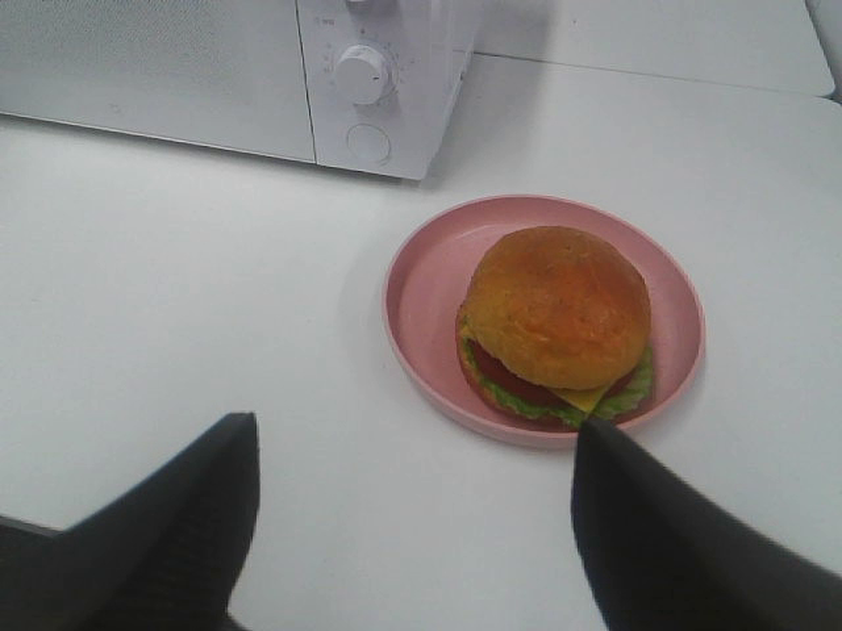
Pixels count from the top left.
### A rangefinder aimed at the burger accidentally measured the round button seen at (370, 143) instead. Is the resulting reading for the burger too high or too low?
Too high.

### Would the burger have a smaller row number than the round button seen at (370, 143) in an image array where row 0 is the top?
No.

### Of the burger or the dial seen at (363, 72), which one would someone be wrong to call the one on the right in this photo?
The dial.

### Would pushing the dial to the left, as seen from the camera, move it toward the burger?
No.

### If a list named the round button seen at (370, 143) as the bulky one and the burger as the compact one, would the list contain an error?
Yes.

